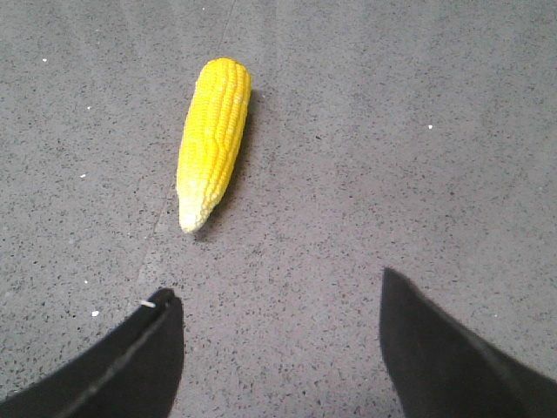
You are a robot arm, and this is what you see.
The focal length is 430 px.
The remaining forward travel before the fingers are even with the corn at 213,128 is 24.8 centimetres.
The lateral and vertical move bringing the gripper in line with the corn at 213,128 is 5.5 centimetres left and 0.2 centimetres up.
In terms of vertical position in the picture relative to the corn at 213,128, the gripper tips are further down.
